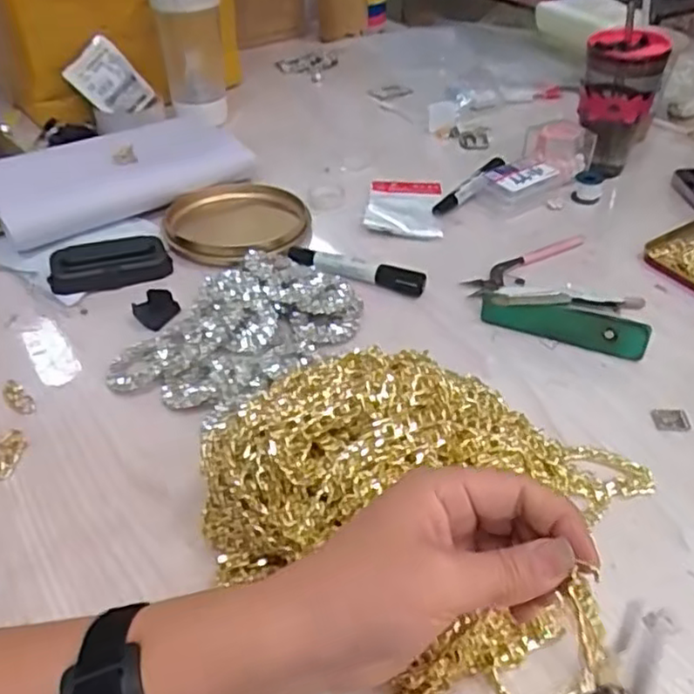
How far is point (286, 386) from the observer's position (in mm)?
439

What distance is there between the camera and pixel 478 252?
0.659 m

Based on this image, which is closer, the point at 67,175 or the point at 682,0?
the point at 67,175

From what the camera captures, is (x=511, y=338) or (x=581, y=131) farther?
(x=581, y=131)

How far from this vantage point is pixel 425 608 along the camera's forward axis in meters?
0.258

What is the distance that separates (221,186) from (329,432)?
0.426 meters

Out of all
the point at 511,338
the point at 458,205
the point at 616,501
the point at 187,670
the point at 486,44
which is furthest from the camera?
the point at 486,44

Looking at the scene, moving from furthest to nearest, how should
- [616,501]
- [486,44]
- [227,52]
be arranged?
[486,44]
[227,52]
[616,501]

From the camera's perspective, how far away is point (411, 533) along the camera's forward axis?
0.275 m

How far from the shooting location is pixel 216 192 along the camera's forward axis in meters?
0.737

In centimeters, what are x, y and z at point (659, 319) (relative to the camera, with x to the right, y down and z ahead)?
(27.1, -2.4, 58.6)

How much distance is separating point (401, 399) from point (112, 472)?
0.699 ft

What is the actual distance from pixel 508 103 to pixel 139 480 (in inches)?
30.04

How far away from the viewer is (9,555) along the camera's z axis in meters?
0.421

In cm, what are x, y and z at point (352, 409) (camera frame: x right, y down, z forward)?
(0.3, 3.7, 39.9)

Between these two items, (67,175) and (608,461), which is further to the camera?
(67,175)

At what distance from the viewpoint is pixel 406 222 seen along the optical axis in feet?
2.273

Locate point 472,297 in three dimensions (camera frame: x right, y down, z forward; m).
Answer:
(0.114, -0.045, 0.613)

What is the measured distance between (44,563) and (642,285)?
0.542m

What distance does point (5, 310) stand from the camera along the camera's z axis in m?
0.604

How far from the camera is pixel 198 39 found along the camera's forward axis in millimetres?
879

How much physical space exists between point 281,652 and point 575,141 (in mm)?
670
